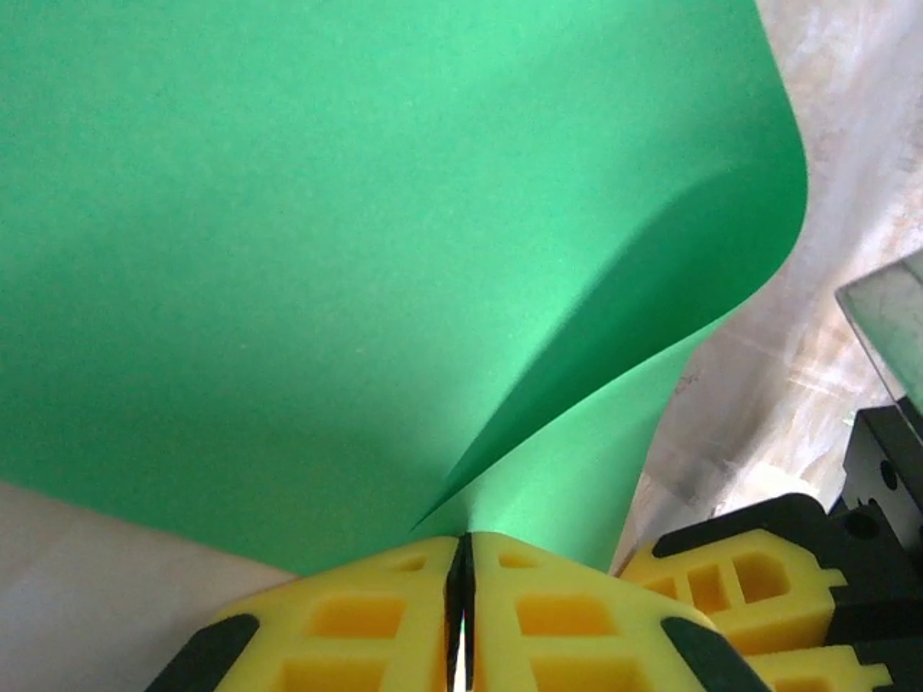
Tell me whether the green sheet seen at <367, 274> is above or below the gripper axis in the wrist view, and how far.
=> Up: 52 millimeters.
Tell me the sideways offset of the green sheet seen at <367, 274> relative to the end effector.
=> Left: 10 millimeters.
